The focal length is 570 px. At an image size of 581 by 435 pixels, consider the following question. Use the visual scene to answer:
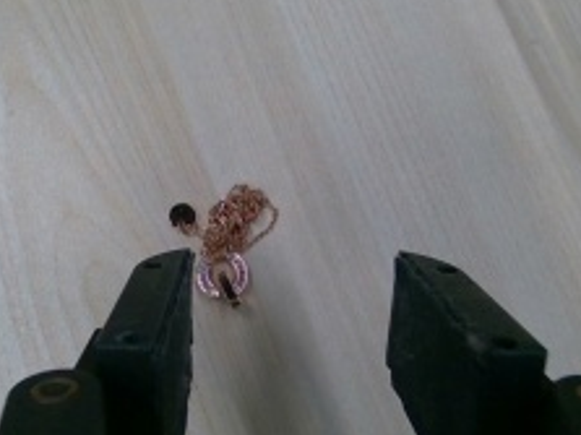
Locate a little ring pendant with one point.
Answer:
(240,272)

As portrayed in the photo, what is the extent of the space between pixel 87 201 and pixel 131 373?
79 mm

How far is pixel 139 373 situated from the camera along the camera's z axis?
69 mm

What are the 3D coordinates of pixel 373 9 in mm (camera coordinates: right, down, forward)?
(21, -55, 156)

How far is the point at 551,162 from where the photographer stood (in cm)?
15.5

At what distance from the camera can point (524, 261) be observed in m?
0.150

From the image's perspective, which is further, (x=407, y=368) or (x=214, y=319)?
(x=214, y=319)

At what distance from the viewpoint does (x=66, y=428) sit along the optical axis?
5.8 centimetres

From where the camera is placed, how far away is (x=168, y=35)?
0.483ft

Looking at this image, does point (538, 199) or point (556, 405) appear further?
point (538, 199)

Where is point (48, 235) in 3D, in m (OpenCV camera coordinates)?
(-0.060, 0.004, 0.135)

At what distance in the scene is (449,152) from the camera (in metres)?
0.152

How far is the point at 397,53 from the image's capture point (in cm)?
15.4

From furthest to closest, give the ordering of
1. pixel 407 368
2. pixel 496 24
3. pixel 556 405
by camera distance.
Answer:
pixel 496 24
pixel 407 368
pixel 556 405

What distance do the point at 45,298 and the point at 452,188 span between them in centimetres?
10.6

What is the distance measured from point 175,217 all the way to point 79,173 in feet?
0.088

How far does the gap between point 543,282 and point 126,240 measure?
0.347 ft

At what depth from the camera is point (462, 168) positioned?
151 millimetres
